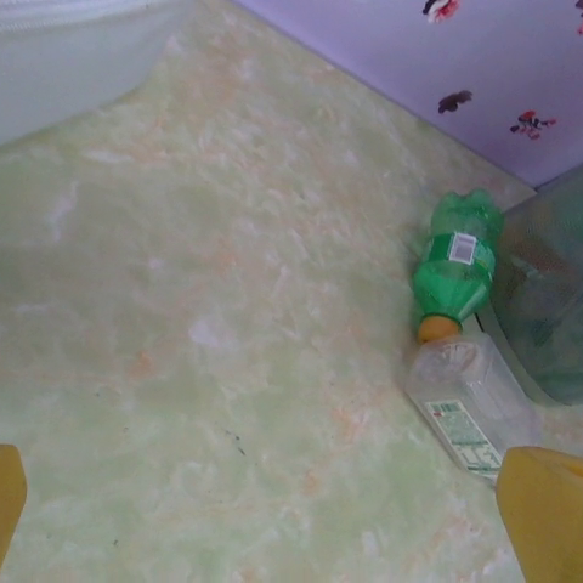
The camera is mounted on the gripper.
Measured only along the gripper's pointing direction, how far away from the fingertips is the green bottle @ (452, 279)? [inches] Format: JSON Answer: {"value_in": 10.7}
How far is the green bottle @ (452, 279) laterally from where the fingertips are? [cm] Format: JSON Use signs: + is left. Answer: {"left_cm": -15.3}
